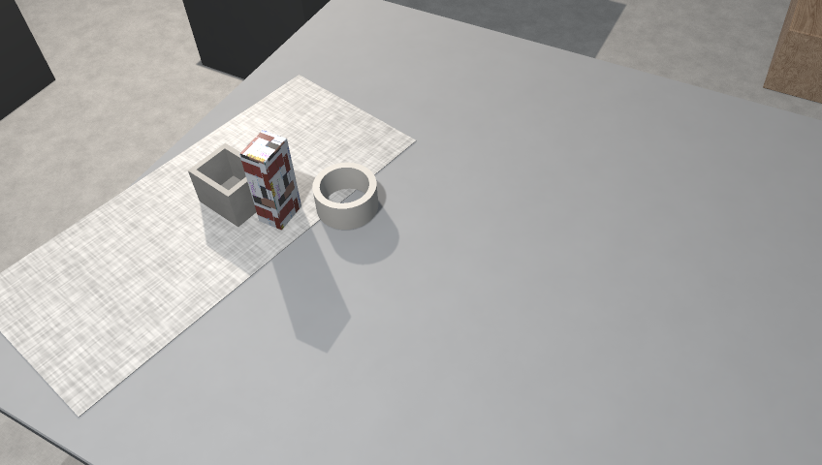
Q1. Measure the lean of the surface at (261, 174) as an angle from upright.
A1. 0°

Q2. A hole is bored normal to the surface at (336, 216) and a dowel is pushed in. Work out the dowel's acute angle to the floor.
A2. 0°

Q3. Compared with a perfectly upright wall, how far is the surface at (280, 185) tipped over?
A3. 0°

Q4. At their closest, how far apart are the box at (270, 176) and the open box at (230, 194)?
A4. 0.8 cm

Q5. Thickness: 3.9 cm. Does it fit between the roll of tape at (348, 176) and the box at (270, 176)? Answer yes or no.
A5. no

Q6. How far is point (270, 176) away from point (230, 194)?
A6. 8.1 cm

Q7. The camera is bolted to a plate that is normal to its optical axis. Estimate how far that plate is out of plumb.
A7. 50°

